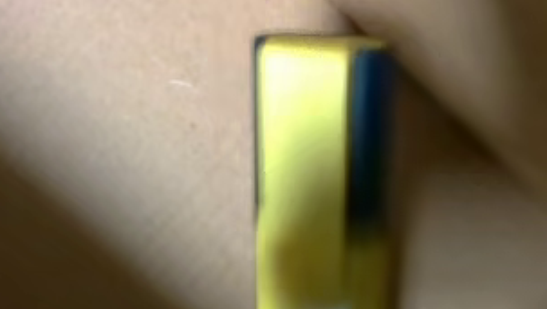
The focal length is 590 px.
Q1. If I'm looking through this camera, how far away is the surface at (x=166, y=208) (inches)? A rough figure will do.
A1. Approx. 6 in

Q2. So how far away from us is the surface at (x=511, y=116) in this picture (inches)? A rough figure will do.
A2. Approx. 4 in

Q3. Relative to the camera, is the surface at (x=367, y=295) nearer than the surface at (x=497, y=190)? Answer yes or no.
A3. Yes

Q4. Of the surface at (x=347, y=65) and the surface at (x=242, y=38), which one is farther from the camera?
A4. The surface at (x=242, y=38)

